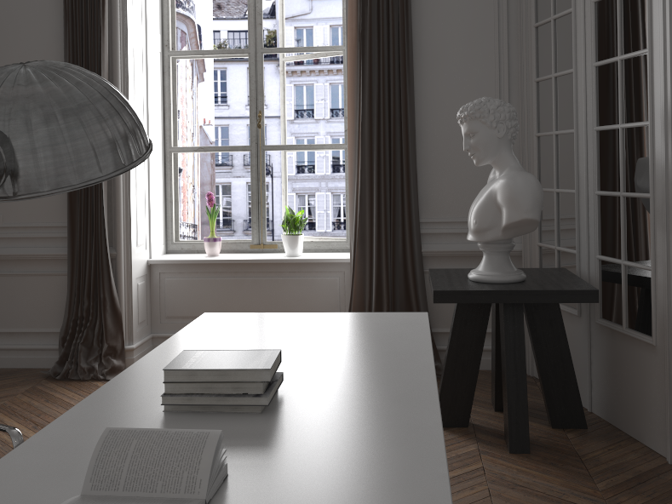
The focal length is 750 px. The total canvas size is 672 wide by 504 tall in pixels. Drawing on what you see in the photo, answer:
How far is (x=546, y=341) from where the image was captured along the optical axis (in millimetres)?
3825

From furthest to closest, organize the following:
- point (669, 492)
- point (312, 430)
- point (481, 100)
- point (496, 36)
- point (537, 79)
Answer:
point (496, 36) > point (537, 79) > point (481, 100) > point (669, 492) > point (312, 430)

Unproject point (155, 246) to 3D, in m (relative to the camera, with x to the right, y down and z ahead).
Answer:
(-1.33, -0.04, 5.58)

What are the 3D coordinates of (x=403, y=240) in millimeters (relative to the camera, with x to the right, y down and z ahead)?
(433, -76, 4855)

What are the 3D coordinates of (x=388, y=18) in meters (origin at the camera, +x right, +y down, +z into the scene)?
(0.34, -1.50, 4.72)

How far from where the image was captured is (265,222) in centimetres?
570

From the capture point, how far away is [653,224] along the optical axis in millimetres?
3406

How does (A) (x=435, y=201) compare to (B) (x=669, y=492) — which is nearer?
(B) (x=669, y=492)

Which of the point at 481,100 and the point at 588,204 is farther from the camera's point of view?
the point at 588,204

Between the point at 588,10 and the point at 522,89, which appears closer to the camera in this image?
the point at 588,10

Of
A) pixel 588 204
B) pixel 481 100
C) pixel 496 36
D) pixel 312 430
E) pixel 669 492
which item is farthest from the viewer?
pixel 496 36

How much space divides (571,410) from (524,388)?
43cm

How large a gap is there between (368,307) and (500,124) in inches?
64.9

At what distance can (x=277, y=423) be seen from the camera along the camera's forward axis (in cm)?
176

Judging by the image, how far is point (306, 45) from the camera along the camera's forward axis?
837 cm

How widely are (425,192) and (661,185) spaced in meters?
1.80

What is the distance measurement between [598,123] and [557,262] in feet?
2.97

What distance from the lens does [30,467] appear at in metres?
1.54

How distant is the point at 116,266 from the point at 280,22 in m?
2.37

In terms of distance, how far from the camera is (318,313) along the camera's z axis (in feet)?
9.93

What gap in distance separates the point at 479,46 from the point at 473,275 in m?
1.77

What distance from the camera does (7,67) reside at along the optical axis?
0.75 meters

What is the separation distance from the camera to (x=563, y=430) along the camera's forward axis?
385 cm
